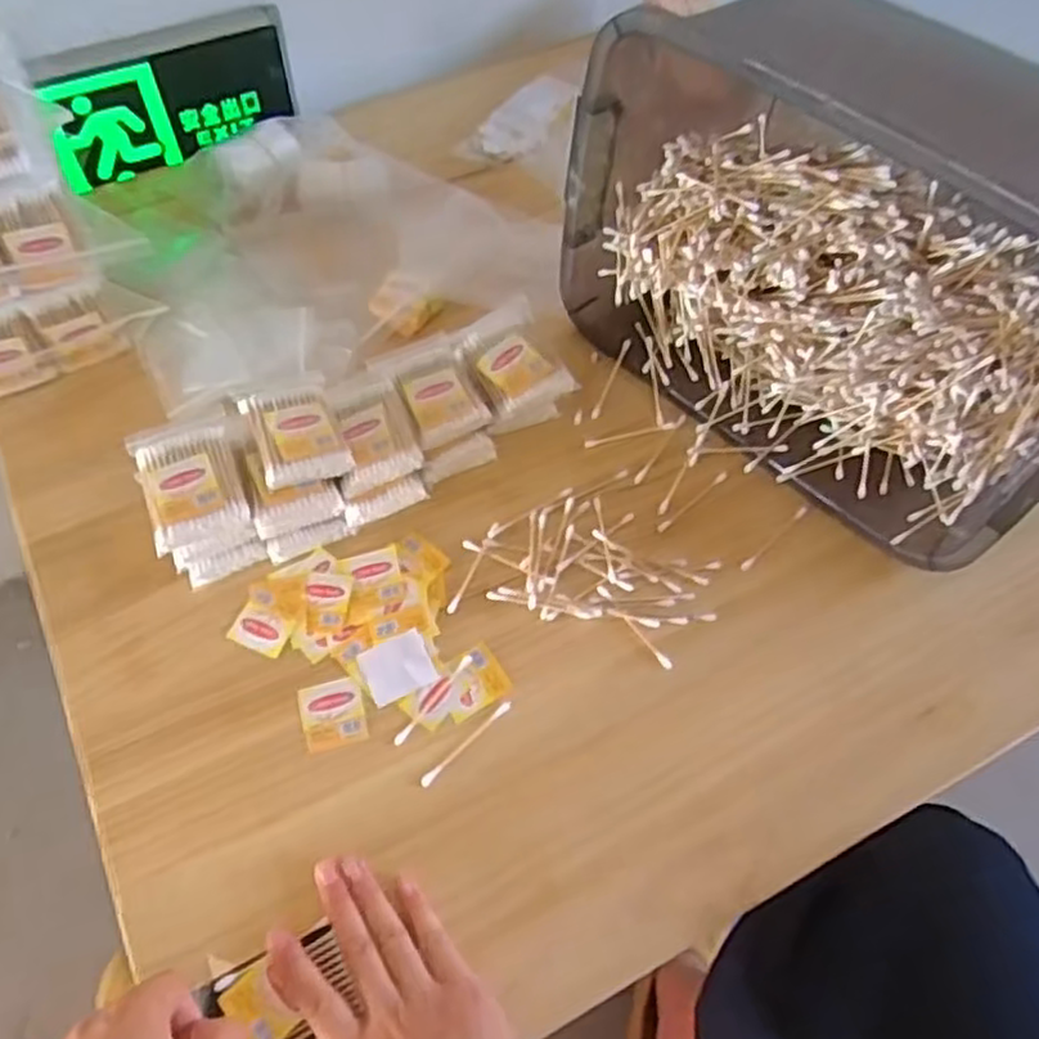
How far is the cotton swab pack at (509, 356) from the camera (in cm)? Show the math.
Endpoints: (489, 312), (545, 420)
Real size: about 8.9 cm
Size in pixels = sqrt((545 - 489)^2 + (420 - 312)^2) = 122 px
Focal length: about 850 px
Distance from the camera = focal length * real size / size in pixels = 850 * 8.9 / 122 = 62.0 cm
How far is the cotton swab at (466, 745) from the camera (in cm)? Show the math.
Endpoints: (420, 786), (510, 701)
Real size: about 7.6 cm
Size in pixels = sqrt((510 - 420)^2 + (786 - 701)^2) = 124 px
Distance from the camera = focal length * real size / size in pixels = 850 * 7.6 / 124 = 52.1 cm
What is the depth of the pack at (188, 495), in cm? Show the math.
Endpoints: (188, 419), (221, 542)
Real size: about 8.2 cm
Size in pixels = sqrt((221 - 188)^2 + (542 - 419)^2) = 127 px
Distance from the camera = focal length * real size / size in pixels = 850 * 8.2 / 127 = 54.9 cm
